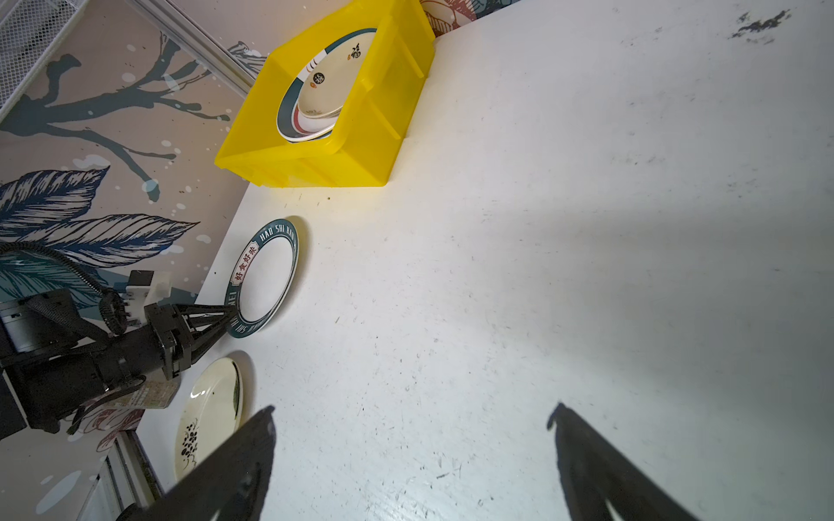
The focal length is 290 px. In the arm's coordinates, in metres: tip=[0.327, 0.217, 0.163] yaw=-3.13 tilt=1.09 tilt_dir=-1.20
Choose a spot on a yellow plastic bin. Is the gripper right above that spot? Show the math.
Yellow plastic bin: at (352, 158)
Spot straight below the gripper: (532, 426)
Gap right in the picture ≈ -0.131 m
Gap up in the picture ≈ 0.254 m
Picture right, in the arm's axes = (cos(yaw), sin(yaw)) = (cos(-3.13), sin(-3.13)) = (-1.000, -0.012)
Picture up, in the arm's axes = (-sin(yaw), cos(yaw)) = (0.012, -1.000)
Move = gap right · picture right + gap up · picture up = -0.131 · (-1.000, -0.012) + 0.254 · (0.012, -1.000) = (0.134, -0.252) m
New position = tip + move = (0.327, 0.217) + (0.134, -0.252) = (0.461, -0.035) m
Distance to move = √(0.134² + (-0.252)²) = 0.285 m
Lined up (within 0.02 m)? 0.285 ≥ 0.02, so no
